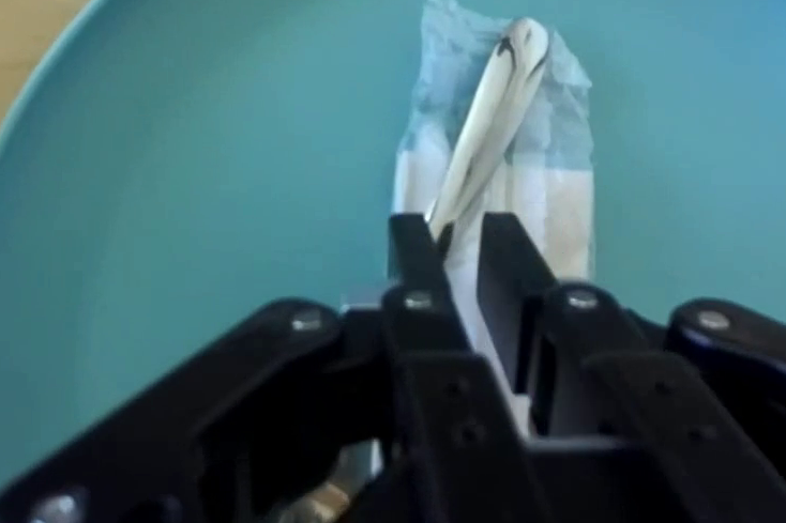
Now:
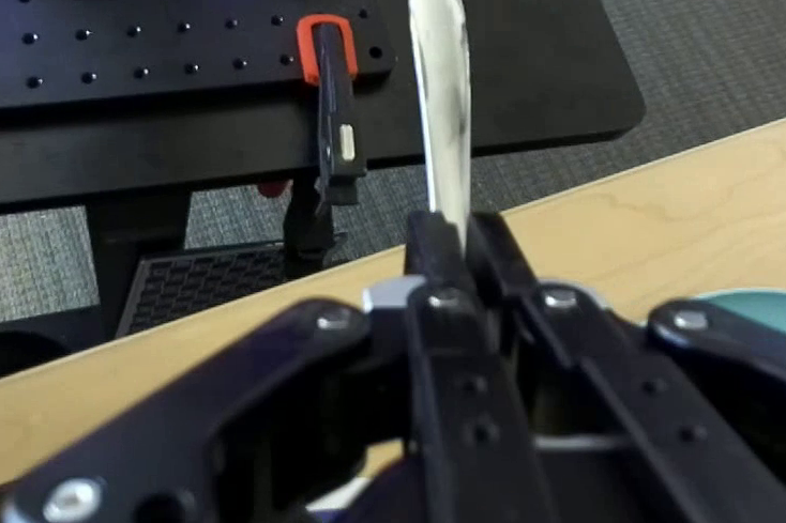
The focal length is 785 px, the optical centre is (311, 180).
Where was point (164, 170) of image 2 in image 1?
out of view
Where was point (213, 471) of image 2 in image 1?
on the gripper
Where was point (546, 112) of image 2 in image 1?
out of view
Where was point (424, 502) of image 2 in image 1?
on the gripper
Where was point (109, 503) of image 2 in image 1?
on the gripper
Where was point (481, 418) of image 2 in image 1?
on the gripper
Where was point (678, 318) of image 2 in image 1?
on the gripper
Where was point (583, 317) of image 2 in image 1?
on the gripper
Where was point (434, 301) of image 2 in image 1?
on the gripper
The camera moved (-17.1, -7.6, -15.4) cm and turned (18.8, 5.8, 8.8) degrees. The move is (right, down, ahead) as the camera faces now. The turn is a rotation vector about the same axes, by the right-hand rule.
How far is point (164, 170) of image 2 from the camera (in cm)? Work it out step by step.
Match in image 1: out of view, so can't triangulate
Depth ≈ 39.5 cm
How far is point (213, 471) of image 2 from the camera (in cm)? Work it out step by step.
Match in image 1: it moves with the camera, so can't triangulate
Depth ≈ 9.4 cm
